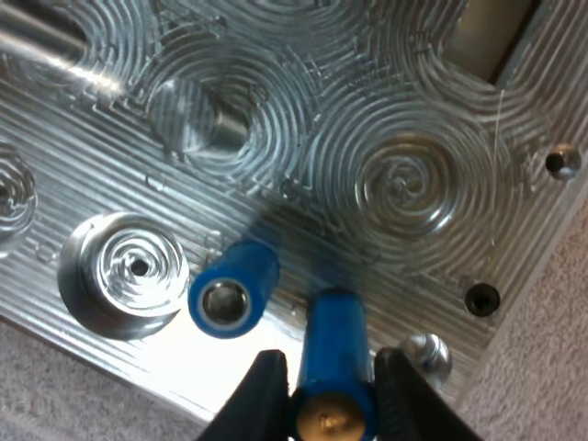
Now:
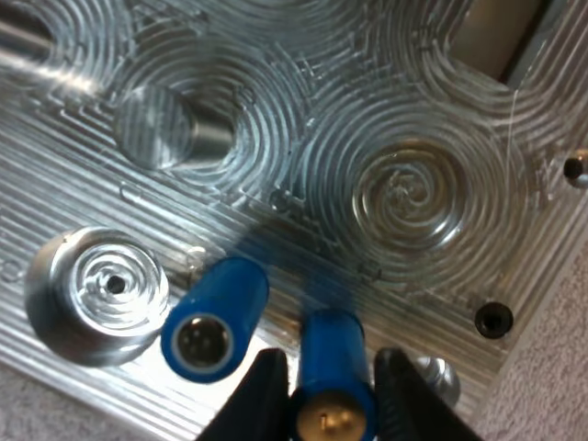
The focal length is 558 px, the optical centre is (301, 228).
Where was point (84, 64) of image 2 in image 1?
[114, 64]
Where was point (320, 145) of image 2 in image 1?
[326, 139]
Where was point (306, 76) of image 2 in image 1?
[314, 76]
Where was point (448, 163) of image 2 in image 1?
[442, 155]
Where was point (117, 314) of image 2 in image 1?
[140, 295]
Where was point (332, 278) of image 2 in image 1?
[336, 260]
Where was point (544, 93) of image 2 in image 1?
[527, 92]
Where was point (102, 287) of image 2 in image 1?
[127, 268]
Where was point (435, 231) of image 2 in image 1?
[429, 219]
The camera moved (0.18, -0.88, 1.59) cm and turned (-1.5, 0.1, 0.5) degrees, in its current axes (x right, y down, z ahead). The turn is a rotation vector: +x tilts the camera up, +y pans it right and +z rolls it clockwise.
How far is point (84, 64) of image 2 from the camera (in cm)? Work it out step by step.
Same point in image 1: (114, 64)
Lens distortion: small
Corrected for the turn = (114, 64) rotated by (1.5, -0.1, -0.5) degrees = (110, 50)
Disparity in x = 110 - 84 = 26 px
Pixels from centre = 110 - 301 = -191 px
Depth = (focal length * move right - pixels from centre * move ahead) / disparity = (558 * 0.18 - (-191) * 1.59) / 26 = (100.44 - (-303.69)) / 26 = 404.13 / 26 = 15.5 cm
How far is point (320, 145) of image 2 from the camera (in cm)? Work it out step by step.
Same point in image 1: (326, 139)
Lens distortion: small
Corrected for the turn = (326, 139) rotated by (1.5, -0.1, -0.5) degrees = (324, 124)
Disparity in y = 124 - 145 = -21 px
Pixels from centre = 124 - 228 = -104 px
Depth = (focal length * move down - pixels from centre * move ahead) / disparity = (558 * (-0.88) - (-104) * 1.59) / (-21) = (-491.04 - (-165.36)) / (-21) = -325.68 / (-21) = 15.5 cm
